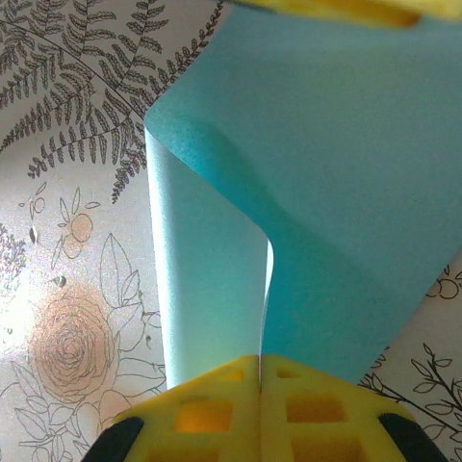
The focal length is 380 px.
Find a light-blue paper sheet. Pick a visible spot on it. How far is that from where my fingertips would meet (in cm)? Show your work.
Where the fingertips would meet: at (259, 373), depth: about 9.3 cm
Light-blue paper sheet: at (366, 144), depth: about 10.1 cm
Ahead = object depth - fingertip depth = 10.1 - 9.3 = 0.8 cm
Right of the fingertips: about 2.9 cm
Down from the fingertips: about -5.9 cm
Distance = sqrt(ahead^2 + right^2 + down^2) = sqrt(0.8^2 + 2.9^2 + (-5.9)^2) = 6.6 cm
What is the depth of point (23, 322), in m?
0.145
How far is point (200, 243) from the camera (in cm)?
11.7
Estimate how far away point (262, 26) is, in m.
0.117
